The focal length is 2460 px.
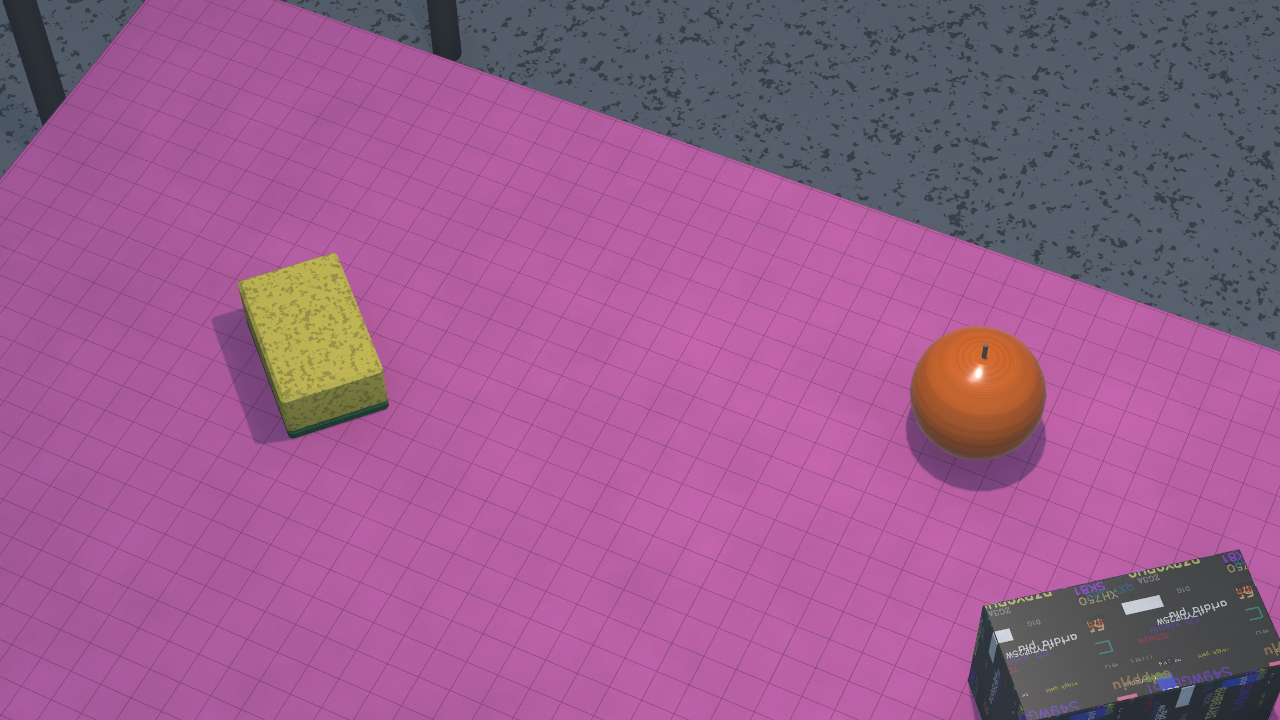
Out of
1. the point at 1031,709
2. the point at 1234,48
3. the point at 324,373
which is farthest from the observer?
the point at 1234,48

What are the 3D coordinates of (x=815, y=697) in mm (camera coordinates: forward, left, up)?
(1217, -87, -167)

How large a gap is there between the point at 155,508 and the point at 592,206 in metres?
0.303

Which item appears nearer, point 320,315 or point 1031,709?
point 1031,709

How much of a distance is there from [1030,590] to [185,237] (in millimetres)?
513

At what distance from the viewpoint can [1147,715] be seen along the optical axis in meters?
1.147

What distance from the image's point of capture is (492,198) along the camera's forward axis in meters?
1.406

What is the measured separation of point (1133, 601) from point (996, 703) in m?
0.081

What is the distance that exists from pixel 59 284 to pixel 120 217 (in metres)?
0.056

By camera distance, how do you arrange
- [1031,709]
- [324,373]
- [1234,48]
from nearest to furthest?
[1031,709]
[324,373]
[1234,48]

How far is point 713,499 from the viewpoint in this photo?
128.5cm

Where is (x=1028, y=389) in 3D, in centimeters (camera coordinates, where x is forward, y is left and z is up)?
(125.6, -19.8, -1.5)

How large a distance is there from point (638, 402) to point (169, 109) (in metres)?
0.349

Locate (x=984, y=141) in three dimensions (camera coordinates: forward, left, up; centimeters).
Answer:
(234.4, -32.8, 20.8)

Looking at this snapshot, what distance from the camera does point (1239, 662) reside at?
1.139m

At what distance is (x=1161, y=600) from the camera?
3.803 ft

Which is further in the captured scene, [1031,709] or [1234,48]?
[1234,48]

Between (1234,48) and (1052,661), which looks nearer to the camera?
(1052,661)

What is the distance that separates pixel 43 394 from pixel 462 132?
0.286m

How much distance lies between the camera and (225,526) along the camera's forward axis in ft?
4.199

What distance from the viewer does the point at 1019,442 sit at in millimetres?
1268

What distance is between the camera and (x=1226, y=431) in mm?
1306

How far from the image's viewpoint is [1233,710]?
1.166m
